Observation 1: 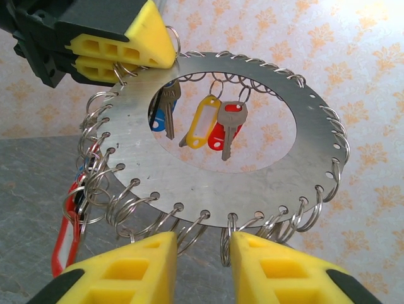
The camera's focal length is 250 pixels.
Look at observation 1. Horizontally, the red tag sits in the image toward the left.
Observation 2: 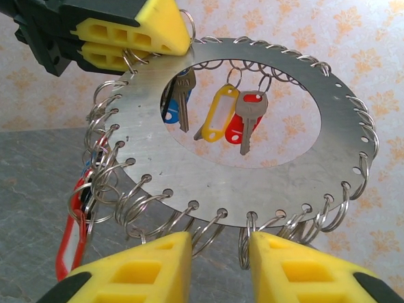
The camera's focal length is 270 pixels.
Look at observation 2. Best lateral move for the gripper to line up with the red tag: left.
